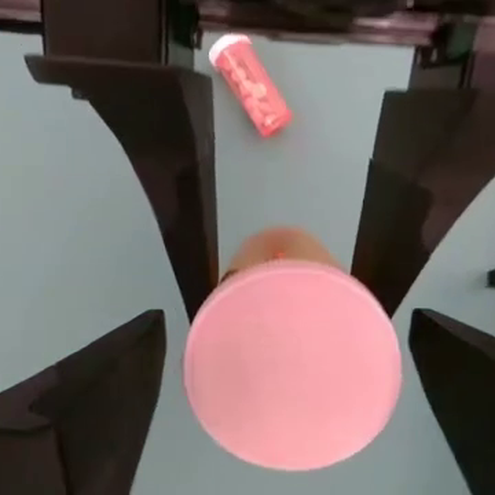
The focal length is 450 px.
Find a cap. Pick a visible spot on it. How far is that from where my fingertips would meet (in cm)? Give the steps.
Where the fingertips would meet: at (287, 325), depth ≈ 10.9 cm
Cap: at (293, 370), depth ≈ 8.7 cm
Forward = object depth − fingertip depth = 8.7 − 10.9 = -2.2 cm
Right of the fingertips ≈ -0.1 cm
Down from the fingertips ≈ 0.5 cm
Straight-line distance = √(forward² + right² + down²) = √((-2.2)² + (-0.1)² + 0.5²) = 2.3 cm
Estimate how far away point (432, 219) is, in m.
0.10
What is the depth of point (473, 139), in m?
0.08
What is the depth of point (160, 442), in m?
0.24
